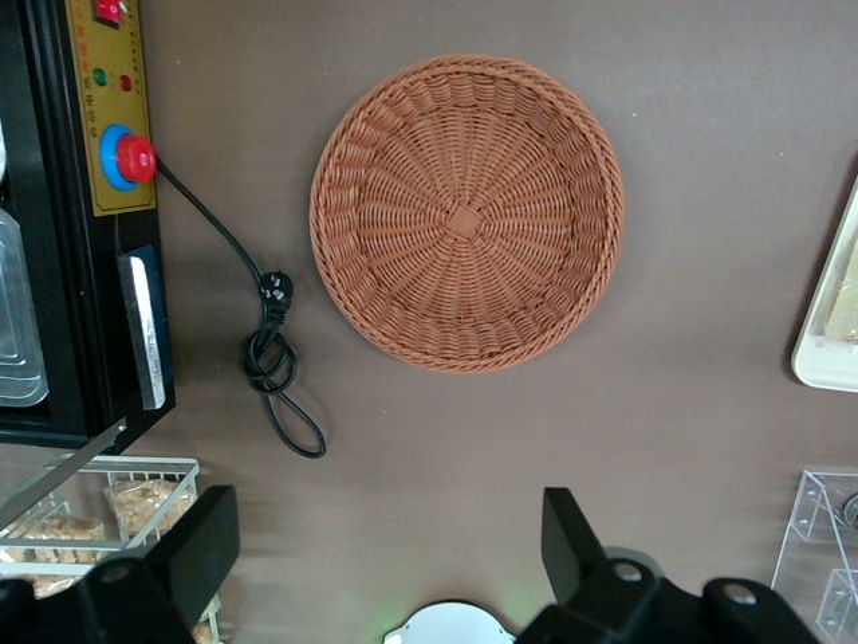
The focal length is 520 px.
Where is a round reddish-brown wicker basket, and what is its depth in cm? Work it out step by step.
Position in the image: (465, 201)
Edge pixels: (467, 57), (467, 370)
Size in pixels = 370 - 57 = 313 px
Physical size ≈ 28.8 cm
Depth = focal length × physical size / size in pixels = 520 × 28.8 / 313 = 47.8 cm
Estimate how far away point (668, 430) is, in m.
0.597
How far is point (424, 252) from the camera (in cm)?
53.8
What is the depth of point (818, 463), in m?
0.601
